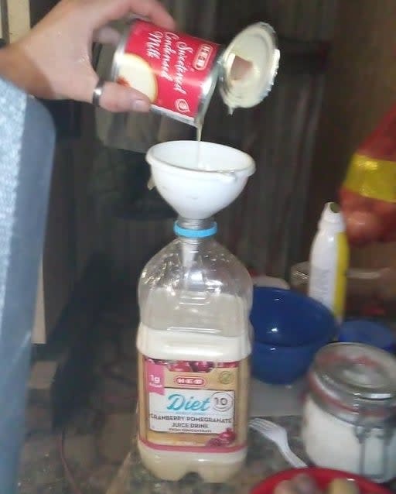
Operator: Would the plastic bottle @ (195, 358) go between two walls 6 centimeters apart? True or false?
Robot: false
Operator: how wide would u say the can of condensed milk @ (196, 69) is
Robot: 8 centimeters
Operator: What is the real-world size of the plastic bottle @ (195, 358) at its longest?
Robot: 23 centimeters
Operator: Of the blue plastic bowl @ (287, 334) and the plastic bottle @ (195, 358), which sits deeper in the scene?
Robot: the blue plastic bowl
